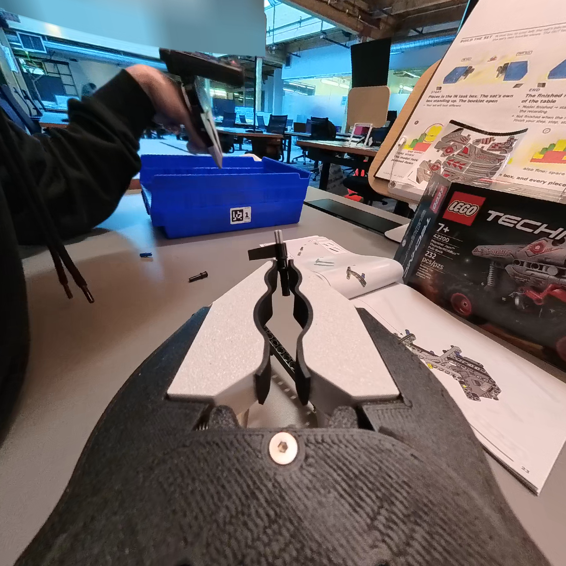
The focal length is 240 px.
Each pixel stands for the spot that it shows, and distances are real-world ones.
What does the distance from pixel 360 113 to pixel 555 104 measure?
1.81 m

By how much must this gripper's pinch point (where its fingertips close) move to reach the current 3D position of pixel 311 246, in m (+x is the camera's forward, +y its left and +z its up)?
(0.265, -0.050, 0.049)

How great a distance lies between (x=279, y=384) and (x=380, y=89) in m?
2.06

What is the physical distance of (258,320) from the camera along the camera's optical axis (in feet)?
0.29

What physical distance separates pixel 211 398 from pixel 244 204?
406 millimetres

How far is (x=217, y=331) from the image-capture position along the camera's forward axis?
83 mm

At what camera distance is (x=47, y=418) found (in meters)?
0.16

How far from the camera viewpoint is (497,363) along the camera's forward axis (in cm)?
23.0

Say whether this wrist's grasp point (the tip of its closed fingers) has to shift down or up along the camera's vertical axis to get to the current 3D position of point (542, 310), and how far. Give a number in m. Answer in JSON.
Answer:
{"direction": "down", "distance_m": 0.041}

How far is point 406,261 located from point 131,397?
0.37 m

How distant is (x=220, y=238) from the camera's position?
16.62 inches

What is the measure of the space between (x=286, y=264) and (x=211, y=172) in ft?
1.66

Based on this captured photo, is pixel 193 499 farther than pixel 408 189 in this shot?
No

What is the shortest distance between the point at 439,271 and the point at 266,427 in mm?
265

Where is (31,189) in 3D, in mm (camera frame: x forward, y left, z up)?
(183, 193, 72)

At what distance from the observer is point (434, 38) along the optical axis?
4.93 metres

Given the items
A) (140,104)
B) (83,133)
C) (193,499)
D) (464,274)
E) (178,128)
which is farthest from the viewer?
(178,128)

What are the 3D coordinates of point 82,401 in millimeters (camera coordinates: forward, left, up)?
(171, 144, -86)

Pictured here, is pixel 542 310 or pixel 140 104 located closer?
pixel 542 310

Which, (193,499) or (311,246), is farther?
(311,246)

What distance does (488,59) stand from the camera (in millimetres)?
352

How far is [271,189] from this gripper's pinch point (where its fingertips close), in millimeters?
323

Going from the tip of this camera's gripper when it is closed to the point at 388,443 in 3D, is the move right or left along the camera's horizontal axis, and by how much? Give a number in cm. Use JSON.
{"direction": "right", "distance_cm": 2.3}

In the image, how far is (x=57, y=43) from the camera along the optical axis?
4.61 meters

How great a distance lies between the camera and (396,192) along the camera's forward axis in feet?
1.33

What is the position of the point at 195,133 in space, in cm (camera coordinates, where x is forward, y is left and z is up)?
(44.2, 16.3, 27.9)

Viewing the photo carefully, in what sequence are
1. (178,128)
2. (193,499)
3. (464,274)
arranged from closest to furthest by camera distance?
(193,499) → (464,274) → (178,128)
